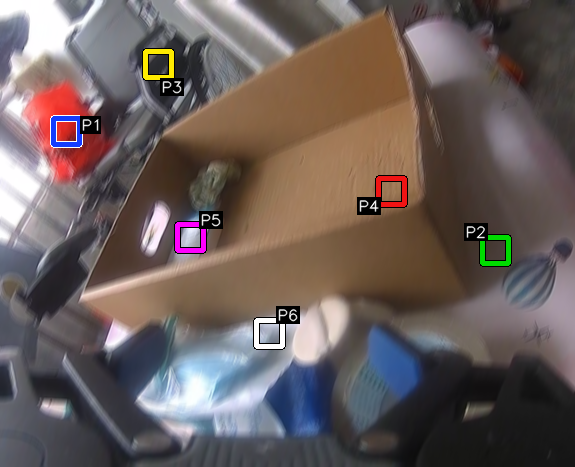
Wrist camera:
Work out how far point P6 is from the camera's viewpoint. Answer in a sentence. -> It's about 31.2 centimetres away.
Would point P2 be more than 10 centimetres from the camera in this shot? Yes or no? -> yes
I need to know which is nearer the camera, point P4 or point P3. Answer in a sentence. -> It looks like point P4 is nearer.
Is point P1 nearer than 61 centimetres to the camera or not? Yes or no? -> no
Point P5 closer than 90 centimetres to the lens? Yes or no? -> yes
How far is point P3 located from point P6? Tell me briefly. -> 110.1 centimetres
